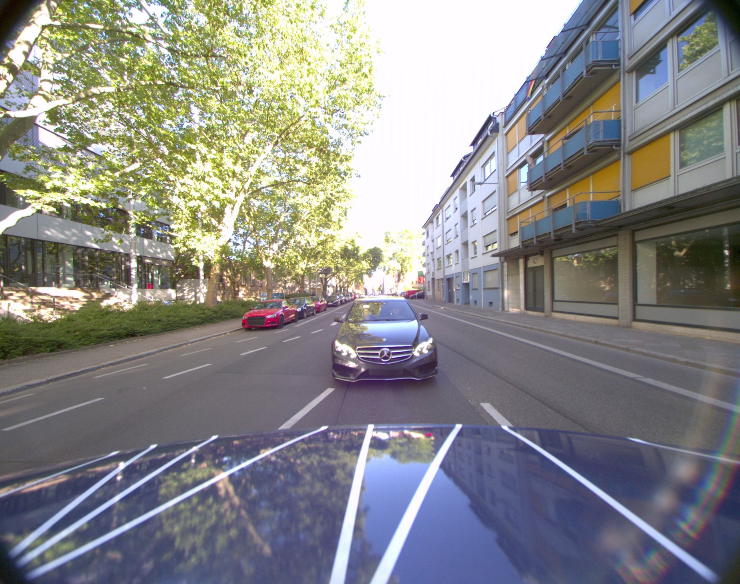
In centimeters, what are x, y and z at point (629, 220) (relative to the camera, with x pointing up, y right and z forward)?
(223, 773, 780)

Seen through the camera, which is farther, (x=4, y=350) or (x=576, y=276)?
(x=576, y=276)

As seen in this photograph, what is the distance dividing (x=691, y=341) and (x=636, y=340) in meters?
1.11

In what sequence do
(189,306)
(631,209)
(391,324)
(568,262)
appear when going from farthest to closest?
(189,306) → (568,262) → (631,209) → (391,324)

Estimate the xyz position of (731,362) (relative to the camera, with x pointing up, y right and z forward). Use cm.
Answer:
(-140, 749, 541)

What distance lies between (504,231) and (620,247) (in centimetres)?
836

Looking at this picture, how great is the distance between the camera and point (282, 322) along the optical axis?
1265 centimetres

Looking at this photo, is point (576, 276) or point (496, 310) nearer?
point (576, 276)

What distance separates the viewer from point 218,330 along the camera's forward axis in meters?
12.6

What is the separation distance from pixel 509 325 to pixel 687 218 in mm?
6676

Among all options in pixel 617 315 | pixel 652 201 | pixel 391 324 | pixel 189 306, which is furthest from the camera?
pixel 189 306

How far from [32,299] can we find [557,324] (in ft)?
75.3

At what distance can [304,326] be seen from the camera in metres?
13.6

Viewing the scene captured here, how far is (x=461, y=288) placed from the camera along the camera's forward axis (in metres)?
26.3

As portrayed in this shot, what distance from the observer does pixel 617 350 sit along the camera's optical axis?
22.4 ft

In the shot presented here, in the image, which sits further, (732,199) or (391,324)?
(732,199)

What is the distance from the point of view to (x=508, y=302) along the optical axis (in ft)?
55.6

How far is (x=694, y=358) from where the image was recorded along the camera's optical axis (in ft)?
19.3

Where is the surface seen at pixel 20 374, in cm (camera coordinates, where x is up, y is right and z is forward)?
(-181, -799, 591)

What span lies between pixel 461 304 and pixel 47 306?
1118 inches

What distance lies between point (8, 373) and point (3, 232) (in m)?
3.50

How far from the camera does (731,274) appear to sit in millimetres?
14664

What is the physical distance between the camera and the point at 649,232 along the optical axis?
27.1 ft
